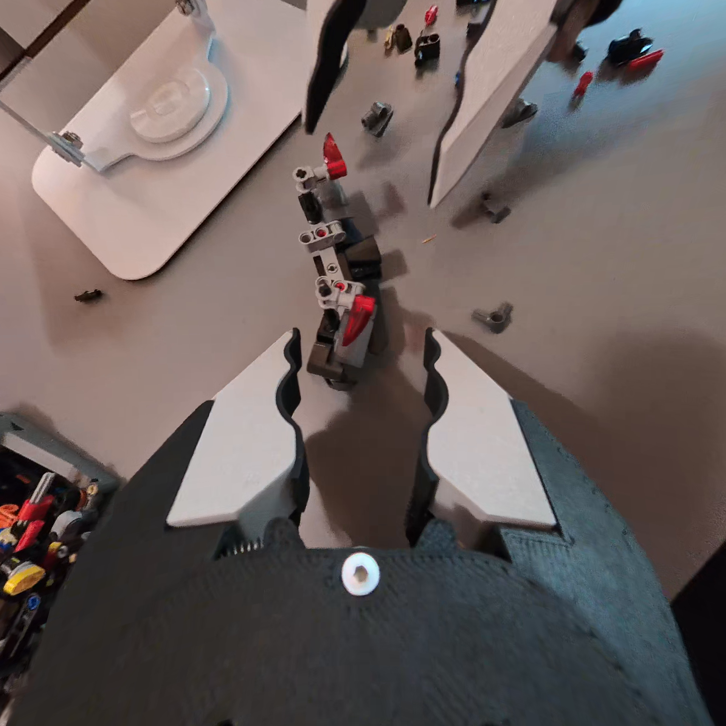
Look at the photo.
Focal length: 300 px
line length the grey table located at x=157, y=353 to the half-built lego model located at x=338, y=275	5 in
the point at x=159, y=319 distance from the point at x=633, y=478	10 in
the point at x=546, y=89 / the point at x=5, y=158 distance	16 in
